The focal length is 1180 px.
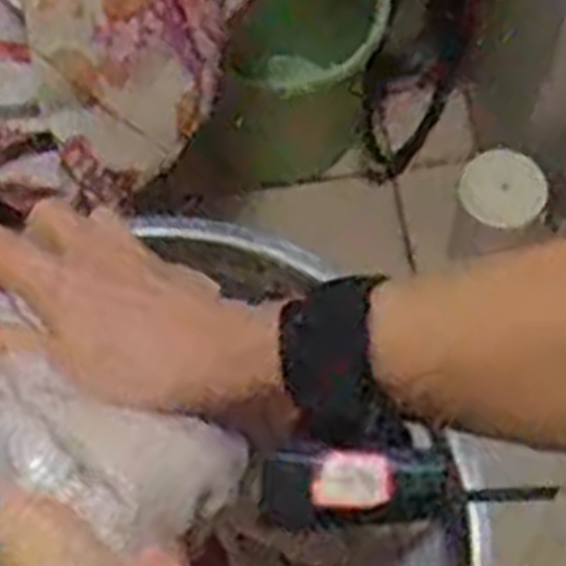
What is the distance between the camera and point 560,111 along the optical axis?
1486mm

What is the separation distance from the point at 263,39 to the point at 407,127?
229 millimetres

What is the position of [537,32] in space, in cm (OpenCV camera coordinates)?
(30.0, -29.7, 139.5)

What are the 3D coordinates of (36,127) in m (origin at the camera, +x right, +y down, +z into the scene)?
(-0.191, -0.121, 0.905)

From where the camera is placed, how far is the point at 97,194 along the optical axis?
0.936 m

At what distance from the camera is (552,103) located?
148.4 cm

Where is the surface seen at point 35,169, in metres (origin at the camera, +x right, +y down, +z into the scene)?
(-0.194, -0.089, 0.915)

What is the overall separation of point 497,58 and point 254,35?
31.9 centimetres

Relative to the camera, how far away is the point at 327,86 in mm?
1578

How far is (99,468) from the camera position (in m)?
0.457

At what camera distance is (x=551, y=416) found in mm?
415

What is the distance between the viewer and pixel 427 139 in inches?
63.29

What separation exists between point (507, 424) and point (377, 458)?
0.049m

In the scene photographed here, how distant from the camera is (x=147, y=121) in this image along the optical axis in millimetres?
928

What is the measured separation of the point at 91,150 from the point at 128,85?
0.196ft

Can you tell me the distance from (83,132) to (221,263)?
149 millimetres

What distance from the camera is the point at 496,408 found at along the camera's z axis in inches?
16.57

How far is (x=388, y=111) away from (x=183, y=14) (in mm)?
696
